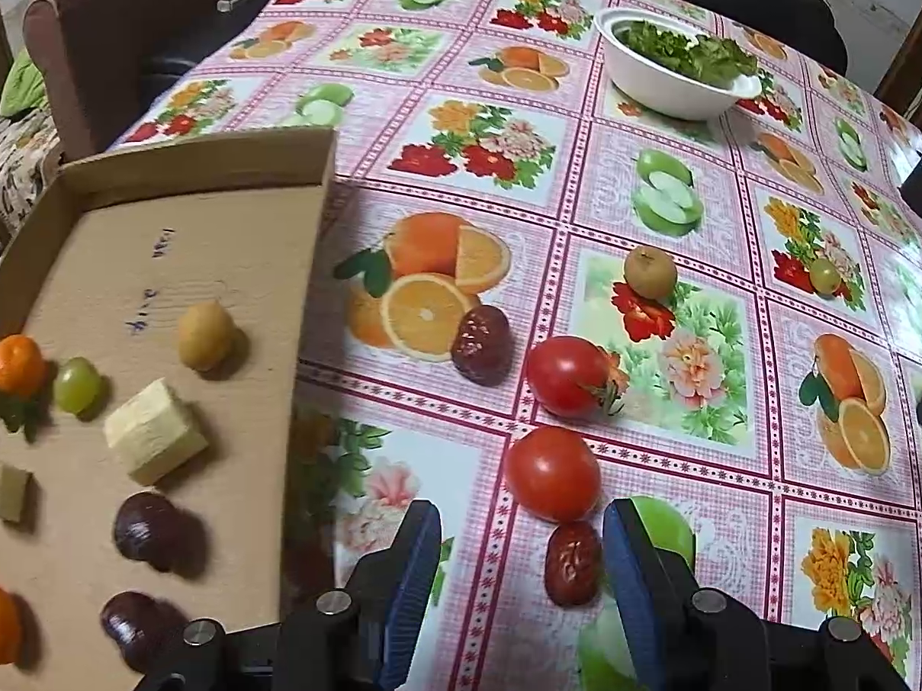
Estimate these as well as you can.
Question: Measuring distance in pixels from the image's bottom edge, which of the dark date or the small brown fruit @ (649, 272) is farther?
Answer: the small brown fruit

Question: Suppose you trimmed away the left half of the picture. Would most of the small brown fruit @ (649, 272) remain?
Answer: yes

